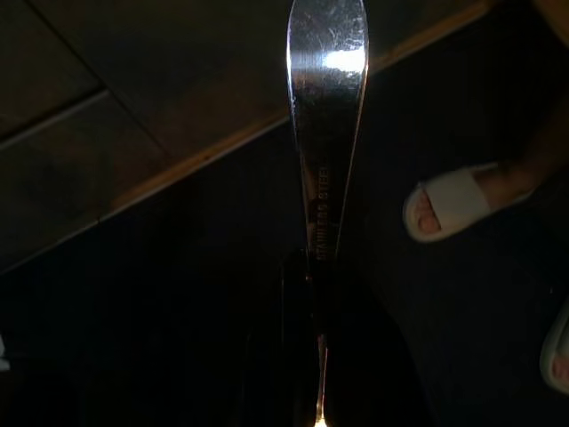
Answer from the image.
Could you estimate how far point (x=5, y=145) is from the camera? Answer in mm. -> 428 millimetres
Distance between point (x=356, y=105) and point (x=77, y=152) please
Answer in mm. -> 532 millimetres
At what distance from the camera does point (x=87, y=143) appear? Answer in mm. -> 497 millimetres
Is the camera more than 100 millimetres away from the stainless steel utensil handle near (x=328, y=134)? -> no
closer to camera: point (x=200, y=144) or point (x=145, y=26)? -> point (x=145, y=26)
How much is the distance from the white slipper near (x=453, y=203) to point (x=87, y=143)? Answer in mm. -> 612 millimetres
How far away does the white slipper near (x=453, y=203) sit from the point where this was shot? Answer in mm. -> 649 millimetres
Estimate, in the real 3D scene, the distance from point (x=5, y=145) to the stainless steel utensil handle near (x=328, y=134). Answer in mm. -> 499 millimetres
